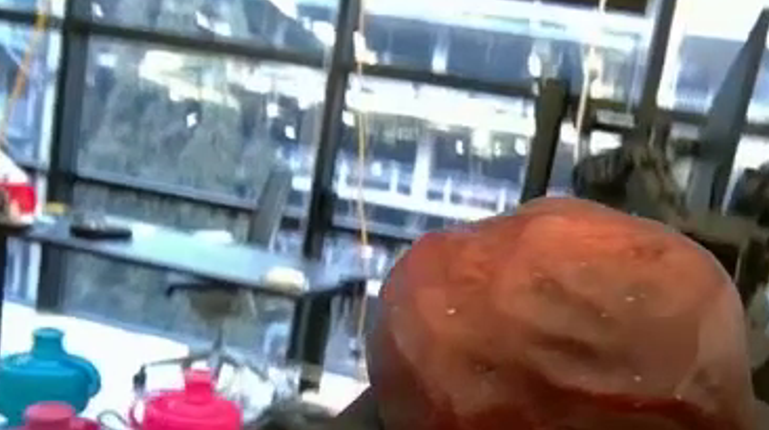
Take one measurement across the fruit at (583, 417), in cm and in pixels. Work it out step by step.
Actual size ≈ 4.8 cm
Opposite edges: (381, 417), (749, 417)
Size in the image = 749 - 381 = 368 px
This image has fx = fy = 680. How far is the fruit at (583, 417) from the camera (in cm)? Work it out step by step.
Distance = focal length · actual size / size in the image = 680 · 4.8 / 368 = 8.9 cm
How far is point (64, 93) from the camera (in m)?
3.296
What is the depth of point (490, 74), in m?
2.963
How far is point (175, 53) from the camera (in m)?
3.201
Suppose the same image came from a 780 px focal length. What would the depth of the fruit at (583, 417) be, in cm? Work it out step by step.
Distance = focal length · actual size / size in the image = 780 · 4.8 / 368 = 10.2 cm
